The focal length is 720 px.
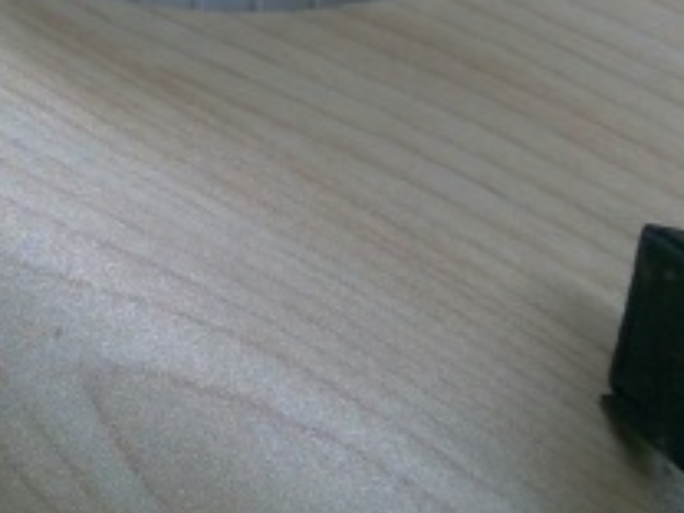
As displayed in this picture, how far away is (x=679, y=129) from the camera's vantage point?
0.406 ft

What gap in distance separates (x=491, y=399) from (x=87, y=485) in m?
0.054

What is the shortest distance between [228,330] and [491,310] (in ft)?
0.121

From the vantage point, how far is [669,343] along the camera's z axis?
0.084 m

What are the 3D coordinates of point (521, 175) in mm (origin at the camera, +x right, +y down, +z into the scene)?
(27, -13, 116)

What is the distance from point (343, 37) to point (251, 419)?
6.5cm

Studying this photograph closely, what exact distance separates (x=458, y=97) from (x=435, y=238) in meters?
0.026

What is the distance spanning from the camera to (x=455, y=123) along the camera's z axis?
118 mm

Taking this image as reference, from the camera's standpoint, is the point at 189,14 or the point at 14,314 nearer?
the point at 14,314

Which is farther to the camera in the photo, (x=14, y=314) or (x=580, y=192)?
(x=580, y=192)

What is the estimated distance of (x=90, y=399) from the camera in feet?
0.300

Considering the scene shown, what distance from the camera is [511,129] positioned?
11.9 cm

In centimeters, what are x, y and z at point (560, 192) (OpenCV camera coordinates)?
(3.2, -1.0, 11.6)

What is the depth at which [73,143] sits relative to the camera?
105 millimetres

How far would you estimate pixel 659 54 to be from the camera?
0.130m

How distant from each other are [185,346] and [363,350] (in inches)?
0.95

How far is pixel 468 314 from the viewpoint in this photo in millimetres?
105

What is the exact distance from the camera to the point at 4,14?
0.368ft

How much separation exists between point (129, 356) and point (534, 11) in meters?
0.090

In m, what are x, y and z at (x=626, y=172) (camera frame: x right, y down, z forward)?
(0.043, -0.013, 0.119)

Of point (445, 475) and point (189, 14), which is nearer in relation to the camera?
point (445, 475)
